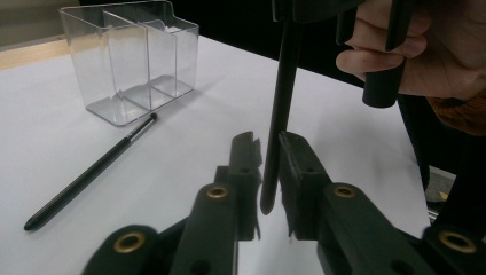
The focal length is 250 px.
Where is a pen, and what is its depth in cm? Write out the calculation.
Position in the image: (91, 172)
Edges: (27, 229), (157, 118)
Size in pixels = sqrt((157 - 27)**2 + (229 - 118)**2) = 171 px
Real size ~ 14.8 cm
Depth = focal length * real size / size in pixels = 250 * 14.8 / 171 = 21.6 cm
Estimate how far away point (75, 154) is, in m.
0.219
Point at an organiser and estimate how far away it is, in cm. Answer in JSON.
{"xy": [128, 56], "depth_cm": 22.5}
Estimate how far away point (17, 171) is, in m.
0.196
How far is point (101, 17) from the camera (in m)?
0.242
